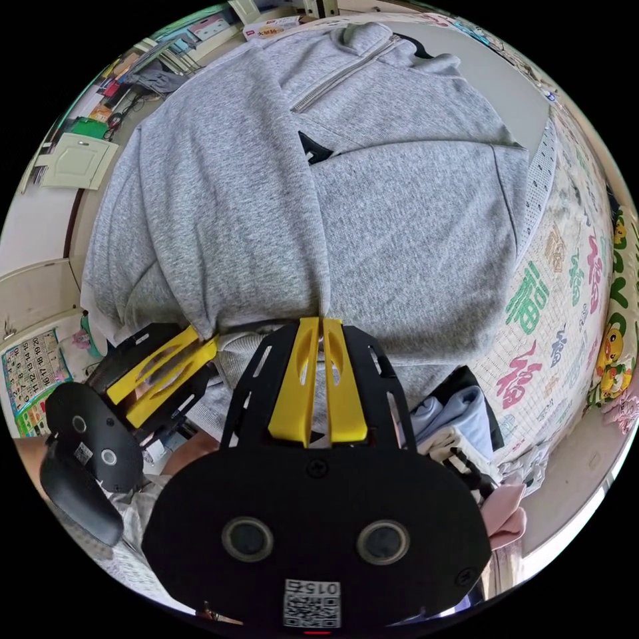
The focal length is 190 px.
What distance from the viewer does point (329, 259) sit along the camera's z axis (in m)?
0.164

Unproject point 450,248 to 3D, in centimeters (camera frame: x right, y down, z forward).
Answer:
(12.4, -7.3, 14.7)

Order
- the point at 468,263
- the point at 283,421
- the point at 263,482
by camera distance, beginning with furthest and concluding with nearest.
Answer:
1. the point at 468,263
2. the point at 283,421
3. the point at 263,482

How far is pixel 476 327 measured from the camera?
0.504 ft

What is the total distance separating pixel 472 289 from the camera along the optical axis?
15.3cm

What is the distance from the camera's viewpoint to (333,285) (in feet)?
0.564

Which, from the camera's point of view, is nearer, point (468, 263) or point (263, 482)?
point (263, 482)

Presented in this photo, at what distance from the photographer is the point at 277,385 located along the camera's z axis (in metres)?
0.076

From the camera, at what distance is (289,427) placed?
6.1 cm

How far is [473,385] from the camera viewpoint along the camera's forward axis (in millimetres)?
196

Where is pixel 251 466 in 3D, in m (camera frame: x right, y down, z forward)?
(-0.021, 0.042, 0.044)

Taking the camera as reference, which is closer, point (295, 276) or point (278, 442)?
point (278, 442)

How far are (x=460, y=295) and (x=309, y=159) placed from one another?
0.198 metres

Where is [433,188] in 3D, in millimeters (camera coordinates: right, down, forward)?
(106, -128, 129)

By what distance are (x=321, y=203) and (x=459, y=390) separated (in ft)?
0.903

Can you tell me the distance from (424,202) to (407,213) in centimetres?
2.3

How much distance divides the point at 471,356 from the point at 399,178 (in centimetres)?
18.9

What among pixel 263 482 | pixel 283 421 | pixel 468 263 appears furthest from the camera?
pixel 468 263

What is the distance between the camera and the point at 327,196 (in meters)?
0.145

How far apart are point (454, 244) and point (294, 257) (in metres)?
0.154

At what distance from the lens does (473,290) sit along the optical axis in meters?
0.152

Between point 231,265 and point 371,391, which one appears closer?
point 371,391
